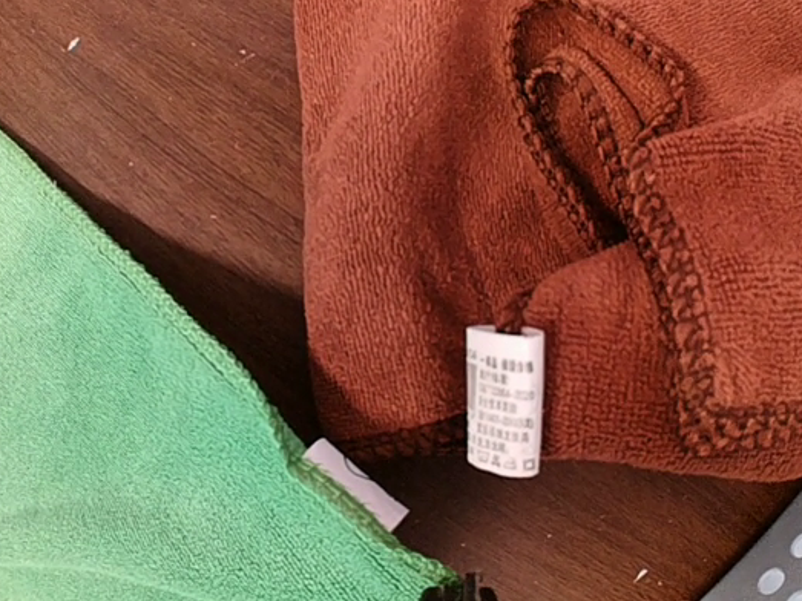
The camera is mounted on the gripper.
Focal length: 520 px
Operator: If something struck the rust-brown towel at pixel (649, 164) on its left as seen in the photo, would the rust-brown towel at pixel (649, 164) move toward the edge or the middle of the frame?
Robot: the edge
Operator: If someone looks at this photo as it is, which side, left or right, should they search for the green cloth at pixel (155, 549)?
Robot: left
